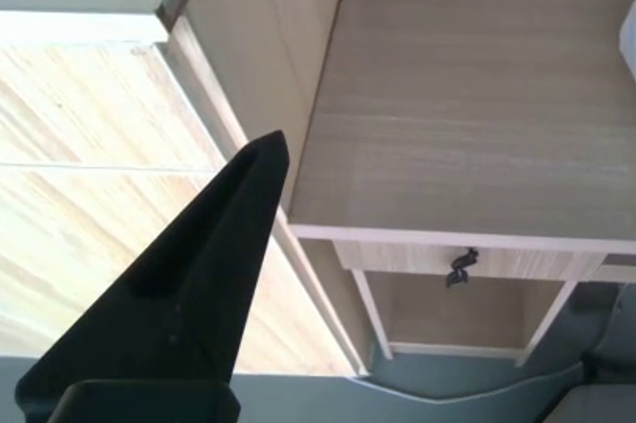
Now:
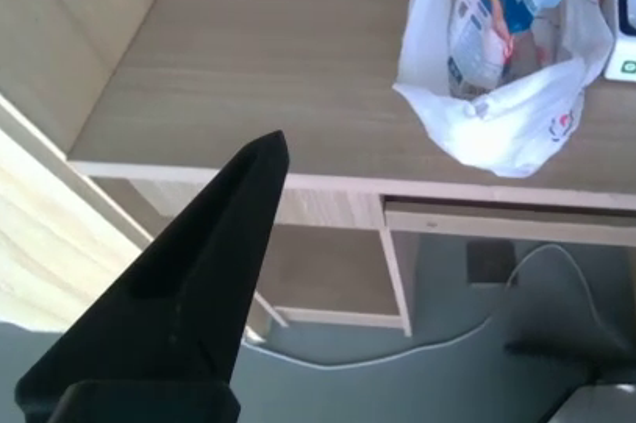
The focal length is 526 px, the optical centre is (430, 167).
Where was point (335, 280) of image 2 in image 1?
[446, 311]
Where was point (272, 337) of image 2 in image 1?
[377, 371]
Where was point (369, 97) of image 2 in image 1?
[596, 148]
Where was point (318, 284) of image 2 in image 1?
[429, 317]
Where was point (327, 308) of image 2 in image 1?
[442, 342]
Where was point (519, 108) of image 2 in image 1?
out of view
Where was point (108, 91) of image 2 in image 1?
[311, 142]
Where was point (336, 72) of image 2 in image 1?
[551, 119]
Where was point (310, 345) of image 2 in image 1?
[416, 378]
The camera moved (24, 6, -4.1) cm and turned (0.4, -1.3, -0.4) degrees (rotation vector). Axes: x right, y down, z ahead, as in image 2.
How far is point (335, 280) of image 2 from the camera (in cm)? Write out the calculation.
In image 1: (446, 311)
Lens distortion: small
Without the rotation = (446, 311) rotated by (-0.4, 1.3, 0.4) degrees = (457, 315)
Parallax in x = 457 − 335 = 122 px
Pixels from centre = 457 − 430 = 27 px
Depth = (focal length × move right − pixels from centre × move ahead) / parallax = (526 × 24 − 27 × (-4.1)) / 122 = (12624 − (-110.7)) / 122 = 12734.7 / 122 = 104.4 cm
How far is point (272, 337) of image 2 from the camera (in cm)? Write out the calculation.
In image 1: (377, 371)
Lens distortion: small
Without the rotation = (377, 371) rotated by (-0.4, 1.3, 0.4) degrees = (387, 374)
Parallax in x = 387 − 272 = 115 px
Pixels from centre = 387 − 430 = -43 px
Depth = (focal length × move right − pixels from centre × move ahead) / parallax = (526 × 24 − (-43) × (-4.1)) / 115 = (12624 − 176.3) / 115 = 12447.7 / 115 = 108.2 cm
